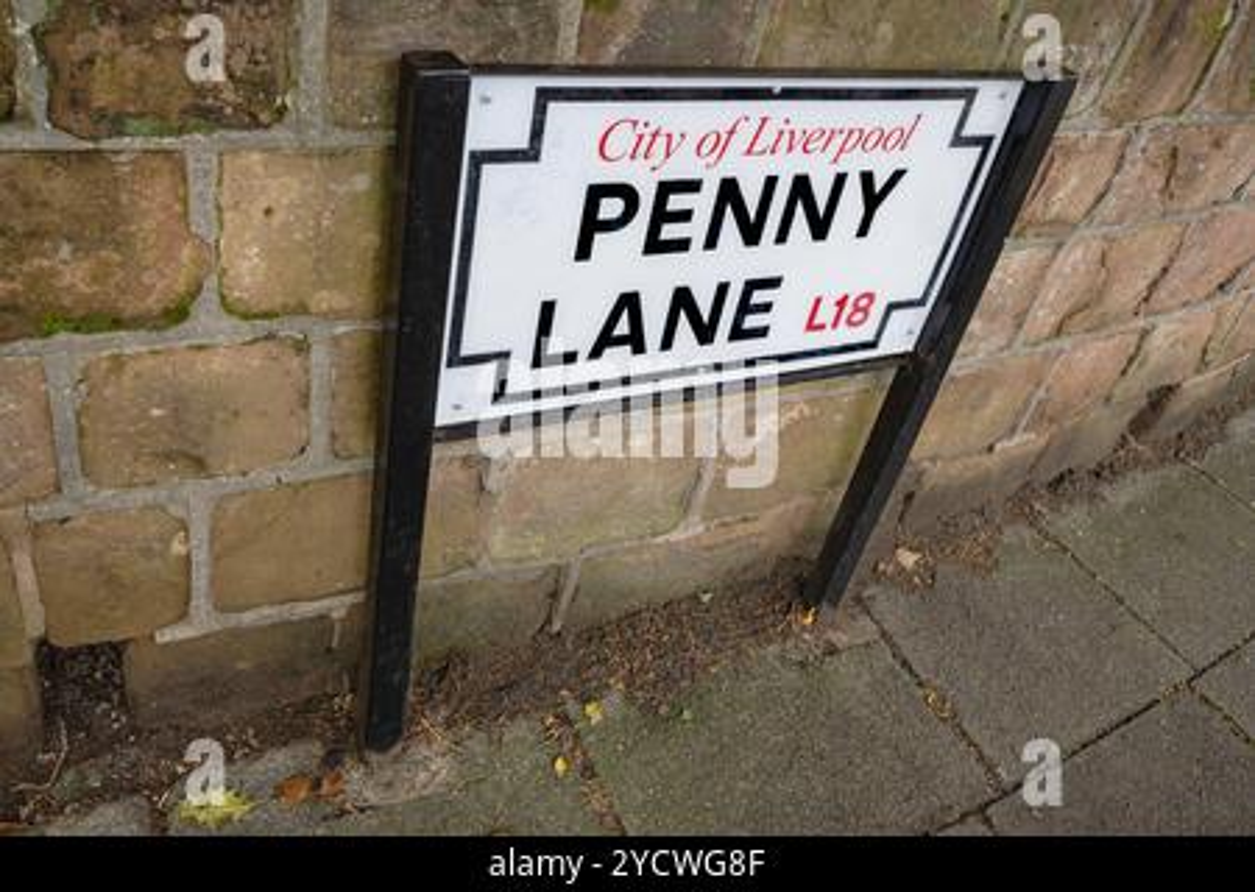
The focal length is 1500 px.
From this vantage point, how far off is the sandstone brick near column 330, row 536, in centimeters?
207.8 centimeters or so.
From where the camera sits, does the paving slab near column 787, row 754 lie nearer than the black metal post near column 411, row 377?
No.
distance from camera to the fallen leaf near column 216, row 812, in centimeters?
215.7 centimeters, roughly.
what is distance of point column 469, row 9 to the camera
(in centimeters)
Around 168.2 centimeters.
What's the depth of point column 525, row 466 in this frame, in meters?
2.163 meters or so.
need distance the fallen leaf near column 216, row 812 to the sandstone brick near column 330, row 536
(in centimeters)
About 44.8 centimeters apart.
